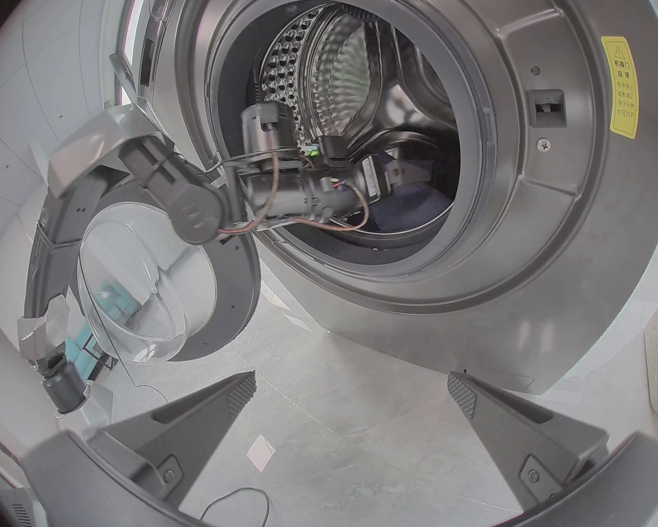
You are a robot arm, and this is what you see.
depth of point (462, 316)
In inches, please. around 8.2 in
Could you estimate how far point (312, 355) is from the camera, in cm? around 59.5 cm
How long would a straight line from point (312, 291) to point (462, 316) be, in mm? around 292 mm
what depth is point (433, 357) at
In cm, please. around 33.8 cm
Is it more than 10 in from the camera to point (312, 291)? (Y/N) Y
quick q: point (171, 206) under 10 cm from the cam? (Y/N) N
